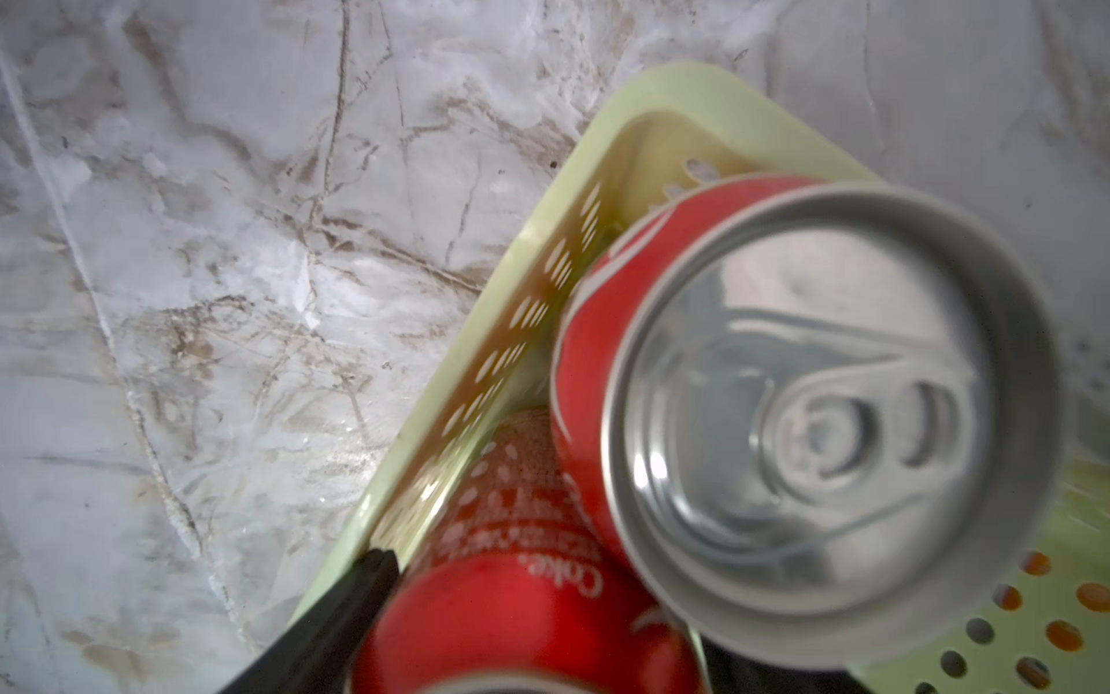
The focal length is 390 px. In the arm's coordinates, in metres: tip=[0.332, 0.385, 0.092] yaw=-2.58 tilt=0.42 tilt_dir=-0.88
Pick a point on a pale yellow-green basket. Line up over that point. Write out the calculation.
Pale yellow-green basket: pixel (684, 124)
Going straight down, the gripper lands at: (560, 463)
Gap right in the image ≈ 0.028 m
Gap up in the image ≈ 0.093 m
Image right, in the arm's axes = (cos(yaw), sin(yaw)) = (cos(-2.58), sin(-2.58)) = (-0.846, -0.533)
Image up, in the arm's axes = (-sin(yaw), cos(yaw)) = (0.533, -0.846)
Move = gap right * image right + gap up * image up = 0.028 * (-0.846, -0.533) + 0.093 * (0.533, -0.846) = (0.026, -0.094) m
Goal = tip + move = (0.332, 0.385) + (0.026, -0.094) = (0.358, 0.291) m
Distance to move = sqrt(0.026^2 + (-0.094)^2) = 0.098 m
Lined up before the move (within 0.02 m)? 0.098 >= 0.02, so no
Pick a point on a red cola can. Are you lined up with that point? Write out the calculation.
Red cola can: pixel (807, 381)
Going straight down, the gripper lands at: (560, 463)
Gap right in the image ≈ 0.034 m
Gap up in the image ≈ 0.048 m
Image right, in the arm's axes = (cos(yaw), sin(yaw)) = (cos(-2.58), sin(-2.58)) = (-0.846, -0.533)
Image up, in the arm's axes = (-sin(yaw), cos(yaw)) = (0.533, -0.846)
Move = gap right * image right + gap up * image up = 0.034 * (-0.846, -0.533) + 0.048 * (0.533, -0.846) = (-0.003, -0.059) m
Goal = tip + move = (0.332, 0.385) + (-0.003, -0.059) = (0.329, 0.326) m
Distance to move = sqrt((-0.003)^2 + (-0.059)^2) = 0.059 m
Lined up (within 0.02 m)? 0.059 >= 0.02, so no
